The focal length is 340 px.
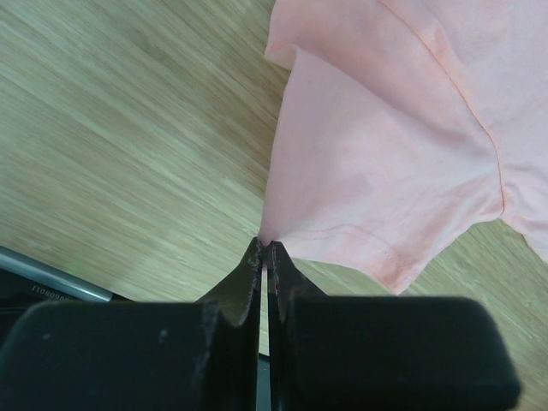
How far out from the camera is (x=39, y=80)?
0.516ft

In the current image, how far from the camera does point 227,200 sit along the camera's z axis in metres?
0.207

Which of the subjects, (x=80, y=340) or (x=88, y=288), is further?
(x=88, y=288)

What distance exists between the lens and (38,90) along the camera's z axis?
0.159 m

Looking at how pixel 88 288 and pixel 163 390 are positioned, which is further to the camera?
pixel 88 288

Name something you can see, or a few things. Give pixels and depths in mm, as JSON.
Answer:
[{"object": "cloth", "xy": [385, 171], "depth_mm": 204}]

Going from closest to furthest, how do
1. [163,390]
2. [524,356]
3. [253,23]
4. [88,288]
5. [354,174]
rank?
1. [163,390]
2. [253,23]
3. [354,174]
4. [88,288]
5. [524,356]

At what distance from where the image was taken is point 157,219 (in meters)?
0.207

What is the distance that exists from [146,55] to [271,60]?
0.060 m

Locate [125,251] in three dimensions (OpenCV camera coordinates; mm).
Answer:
(-97, 28, 216)

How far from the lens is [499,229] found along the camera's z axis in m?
0.256

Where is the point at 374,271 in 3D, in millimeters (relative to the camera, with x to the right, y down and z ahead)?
(74, 48, 248)

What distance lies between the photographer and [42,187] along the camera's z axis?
0.608ft

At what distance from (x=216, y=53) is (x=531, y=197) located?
0.765 feet

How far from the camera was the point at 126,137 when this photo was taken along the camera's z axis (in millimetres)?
178

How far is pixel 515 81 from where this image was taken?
192 mm

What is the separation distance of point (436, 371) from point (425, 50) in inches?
7.33

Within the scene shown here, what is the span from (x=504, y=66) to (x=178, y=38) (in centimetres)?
17.7
